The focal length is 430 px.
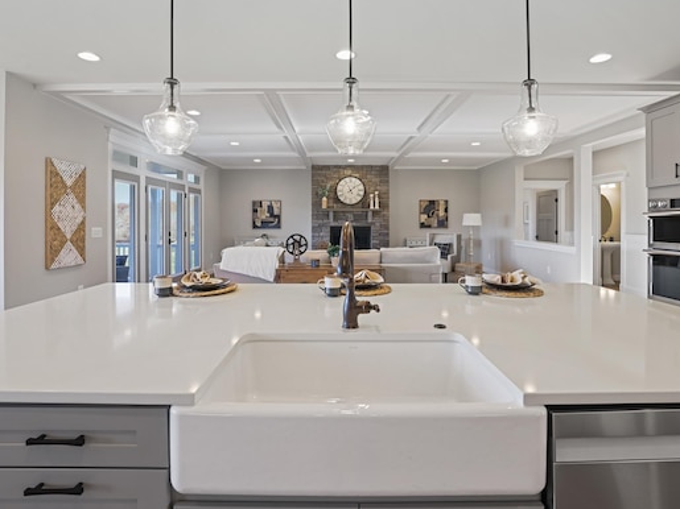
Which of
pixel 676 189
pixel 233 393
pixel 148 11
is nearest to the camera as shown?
pixel 233 393

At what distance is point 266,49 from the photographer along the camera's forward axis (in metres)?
3.31

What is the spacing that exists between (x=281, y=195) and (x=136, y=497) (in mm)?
9363

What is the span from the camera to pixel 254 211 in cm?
999

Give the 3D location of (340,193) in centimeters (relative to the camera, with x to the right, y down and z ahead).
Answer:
(-1, -136, 966)

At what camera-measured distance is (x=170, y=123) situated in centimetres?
229

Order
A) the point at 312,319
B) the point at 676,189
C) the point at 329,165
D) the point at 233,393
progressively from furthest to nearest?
1. the point at 329,165
2. the point at 676,189
3. the point at 312,319
4. the point at 233,393

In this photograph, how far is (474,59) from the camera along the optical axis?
3.56m

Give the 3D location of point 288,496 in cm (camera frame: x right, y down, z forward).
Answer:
(-10, 46, 82)

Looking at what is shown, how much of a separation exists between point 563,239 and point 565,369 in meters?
8.88

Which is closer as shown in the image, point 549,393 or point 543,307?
point 549,393

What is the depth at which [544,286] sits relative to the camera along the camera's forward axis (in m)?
2.28

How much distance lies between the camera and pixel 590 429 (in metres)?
0.83

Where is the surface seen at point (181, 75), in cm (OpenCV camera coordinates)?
(-140, -158, 381)

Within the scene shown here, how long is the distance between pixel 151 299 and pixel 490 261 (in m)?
8.73

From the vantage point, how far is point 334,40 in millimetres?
3149

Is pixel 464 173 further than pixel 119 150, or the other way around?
pixel 464 173

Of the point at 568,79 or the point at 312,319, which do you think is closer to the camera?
the point at 312,319

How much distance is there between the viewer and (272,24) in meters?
2.91

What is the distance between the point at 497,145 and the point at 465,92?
10.9 feet

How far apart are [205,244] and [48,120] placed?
16.0 feet

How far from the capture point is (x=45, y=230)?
13.7ft

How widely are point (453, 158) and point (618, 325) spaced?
25.0 ft
